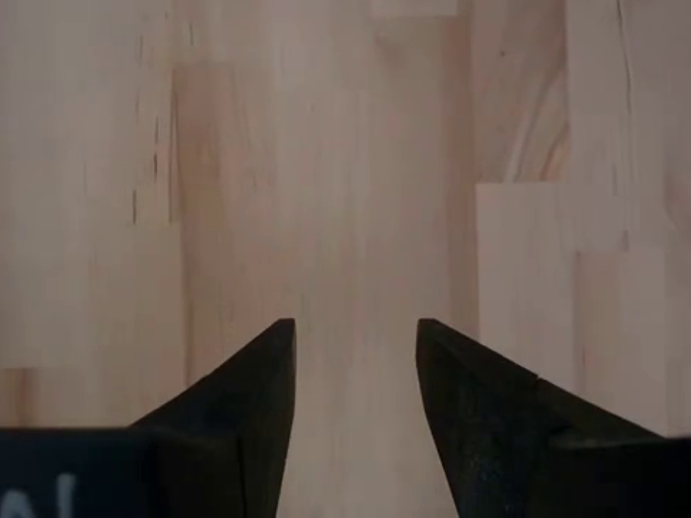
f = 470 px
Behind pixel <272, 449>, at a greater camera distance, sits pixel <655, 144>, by 6 inches.
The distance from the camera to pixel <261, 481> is 3 inches.
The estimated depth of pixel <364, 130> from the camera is 8 inches.
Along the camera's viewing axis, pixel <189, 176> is 8 inches out.
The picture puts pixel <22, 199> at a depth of 8 inches.
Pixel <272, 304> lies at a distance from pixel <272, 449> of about 5 inches.
